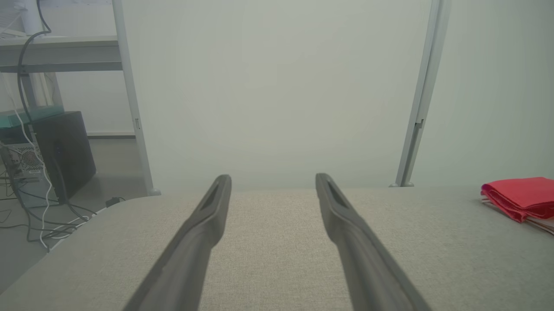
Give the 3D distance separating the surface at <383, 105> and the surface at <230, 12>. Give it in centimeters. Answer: 58.3
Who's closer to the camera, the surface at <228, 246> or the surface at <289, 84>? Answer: surface at <228, 246>
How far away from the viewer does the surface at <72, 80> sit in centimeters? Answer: 223.8
